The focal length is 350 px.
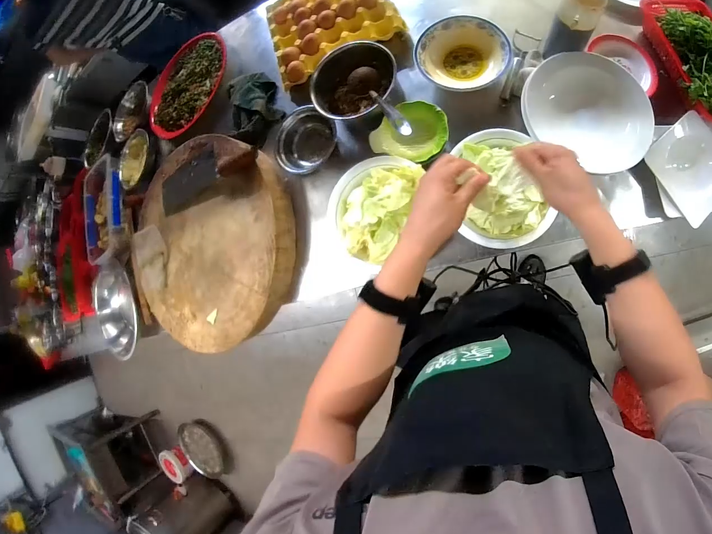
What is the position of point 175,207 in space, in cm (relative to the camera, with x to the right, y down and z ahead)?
(-44.5, -14.3, 74.3)

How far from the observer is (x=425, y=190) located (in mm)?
367

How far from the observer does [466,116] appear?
1.986 feet

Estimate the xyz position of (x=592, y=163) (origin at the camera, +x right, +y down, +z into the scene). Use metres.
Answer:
(0.379, -0.184, 0.455)

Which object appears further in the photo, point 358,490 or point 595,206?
point 595,206

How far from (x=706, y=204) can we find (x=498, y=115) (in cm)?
45.4

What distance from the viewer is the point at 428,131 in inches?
22.70

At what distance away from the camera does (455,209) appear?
369mm

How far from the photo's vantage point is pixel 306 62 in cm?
65.6

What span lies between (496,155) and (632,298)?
0.32m

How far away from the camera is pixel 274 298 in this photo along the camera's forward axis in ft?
2.28

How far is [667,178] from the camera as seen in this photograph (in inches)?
16.54

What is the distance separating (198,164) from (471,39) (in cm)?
61.3

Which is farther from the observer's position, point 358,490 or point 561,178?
point 561,178

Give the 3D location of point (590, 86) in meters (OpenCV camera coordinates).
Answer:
(0.386, -0.335, 0.443)

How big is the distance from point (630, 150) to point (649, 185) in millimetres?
115

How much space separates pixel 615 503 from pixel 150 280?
945mm

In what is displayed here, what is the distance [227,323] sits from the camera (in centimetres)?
68.5

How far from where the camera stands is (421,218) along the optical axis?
0.36 m

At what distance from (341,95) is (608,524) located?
0.72m
